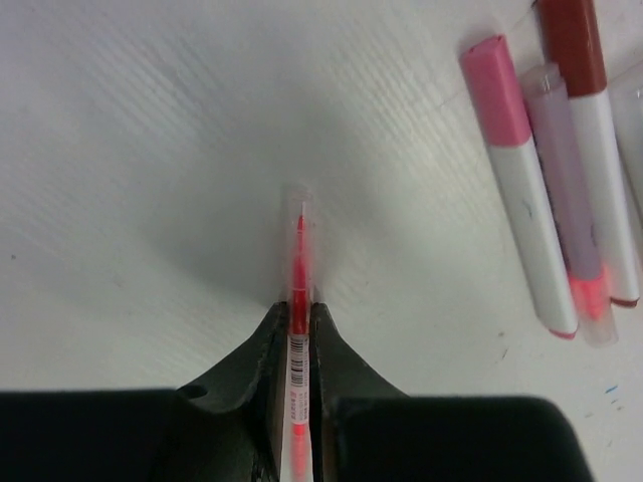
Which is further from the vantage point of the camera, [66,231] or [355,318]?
[355,318]

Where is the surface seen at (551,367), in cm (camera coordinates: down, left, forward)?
(5.8, -10.5, 18.2)

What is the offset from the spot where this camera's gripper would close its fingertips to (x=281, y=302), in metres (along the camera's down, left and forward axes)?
(-0.002, 0.010, 0.003)

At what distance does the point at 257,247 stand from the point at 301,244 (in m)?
0.02

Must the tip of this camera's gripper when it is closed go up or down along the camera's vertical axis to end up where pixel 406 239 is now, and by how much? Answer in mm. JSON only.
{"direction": "up", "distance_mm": 26}

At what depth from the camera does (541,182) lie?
0.13 metres

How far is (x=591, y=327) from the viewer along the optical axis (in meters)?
0.17

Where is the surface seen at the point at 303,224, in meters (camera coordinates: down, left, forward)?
(-0.007, 0.008, 0.136)

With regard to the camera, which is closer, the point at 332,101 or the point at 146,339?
the point at 332,101

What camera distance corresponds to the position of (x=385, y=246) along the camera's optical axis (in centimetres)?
14.3

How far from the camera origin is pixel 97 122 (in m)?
0.11

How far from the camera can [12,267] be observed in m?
0.14

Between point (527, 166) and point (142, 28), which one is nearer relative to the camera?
point (142, 28)

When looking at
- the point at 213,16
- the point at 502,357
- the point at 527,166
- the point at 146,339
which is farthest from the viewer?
the point at 502,357

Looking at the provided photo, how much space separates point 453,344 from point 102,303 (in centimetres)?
14.3

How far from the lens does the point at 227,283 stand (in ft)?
0.48

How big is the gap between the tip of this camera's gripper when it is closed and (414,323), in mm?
47

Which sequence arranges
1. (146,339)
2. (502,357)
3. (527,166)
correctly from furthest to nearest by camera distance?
(502,357) → (146,339) → (527,166)

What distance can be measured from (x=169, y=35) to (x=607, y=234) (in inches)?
6.23

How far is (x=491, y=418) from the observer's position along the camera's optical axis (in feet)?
0.11

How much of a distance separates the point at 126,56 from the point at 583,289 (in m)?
0.18

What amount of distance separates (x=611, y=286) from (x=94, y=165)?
0.19m

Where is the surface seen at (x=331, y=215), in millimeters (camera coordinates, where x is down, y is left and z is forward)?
(-10, -1, 135)

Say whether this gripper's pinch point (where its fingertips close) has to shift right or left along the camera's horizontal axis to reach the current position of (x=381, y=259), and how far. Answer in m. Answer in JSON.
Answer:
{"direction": "right", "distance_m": 0.028}

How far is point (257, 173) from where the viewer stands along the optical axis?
12.6cm

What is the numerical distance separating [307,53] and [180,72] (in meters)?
0.04

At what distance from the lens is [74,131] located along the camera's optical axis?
11.5 centimetres
